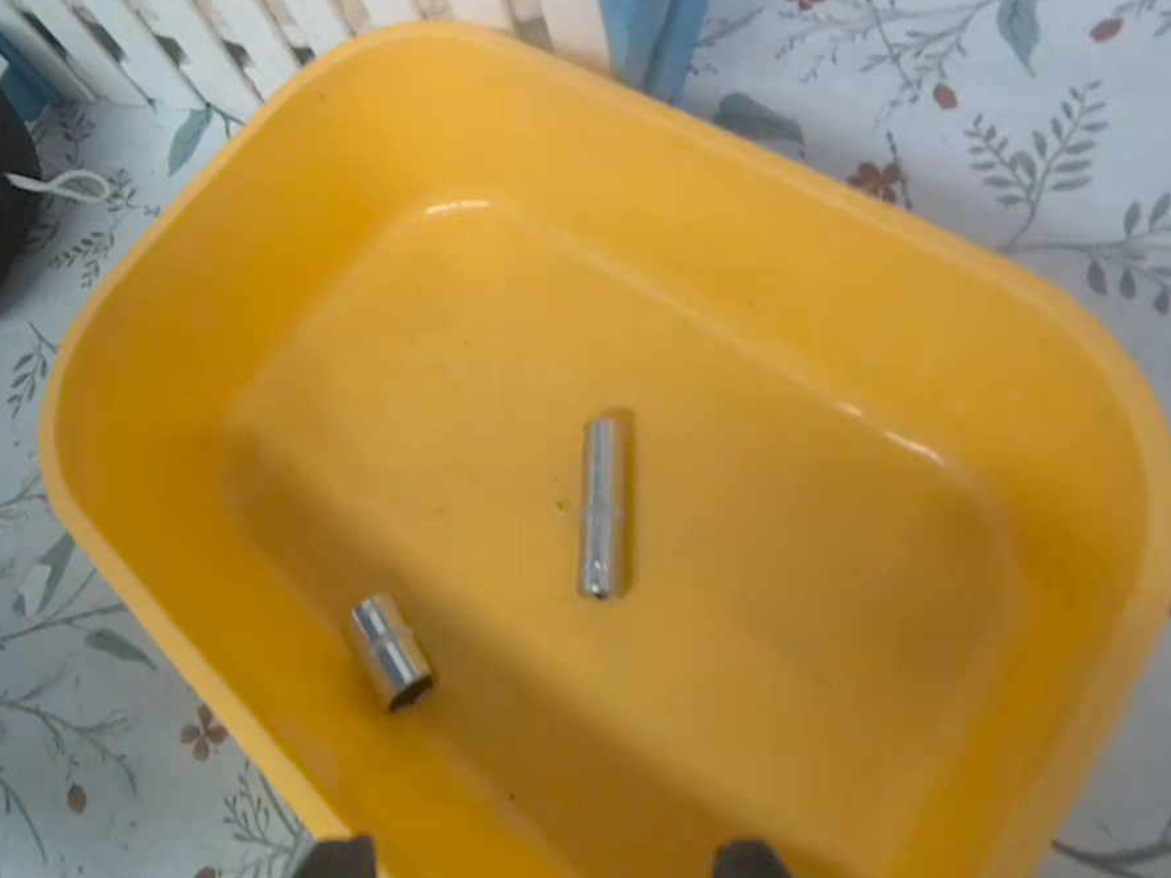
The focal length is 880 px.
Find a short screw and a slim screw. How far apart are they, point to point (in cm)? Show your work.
Short screw: at (391, 650), depth ≈ 23.1 cm
Slim screw: at (603, 507), depth ≈ 23.7 cm
Gap across the image ≈ 6.6 cm
Depth gap = 23.7 − 23.1 = 0.6 cm
Distance = √(gap across the image² + depth gap²) = √(6.6² + 0.6²) = 6.6 cm
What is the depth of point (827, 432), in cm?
23.6
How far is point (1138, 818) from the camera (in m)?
0.187
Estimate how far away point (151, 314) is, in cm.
25.3
